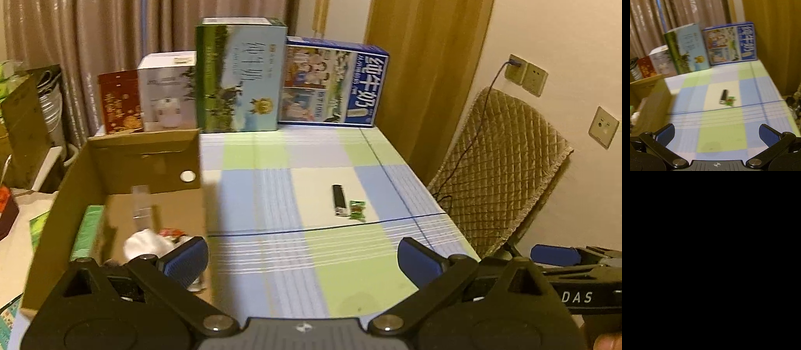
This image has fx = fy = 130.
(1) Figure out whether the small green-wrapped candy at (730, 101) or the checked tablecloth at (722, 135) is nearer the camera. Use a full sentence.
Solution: From the camera's viewpoint, the closer of the checked tablecloth at (722, 135) and the small green-wrapped candy at (730, 101) is the checked tablecloth.
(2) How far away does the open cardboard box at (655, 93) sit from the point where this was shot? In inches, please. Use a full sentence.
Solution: The open cardboard box at (655, 93) has a depth from the camera of 17.6 inches.
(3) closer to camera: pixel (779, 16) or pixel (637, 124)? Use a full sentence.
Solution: Of pixel (779, 16) and pixel (637, 124), nearest the camera position is pixel (637, 124).
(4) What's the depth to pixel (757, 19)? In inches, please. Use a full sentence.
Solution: The picture puts pixel (757, 19) at a depth of 27.3 inches.
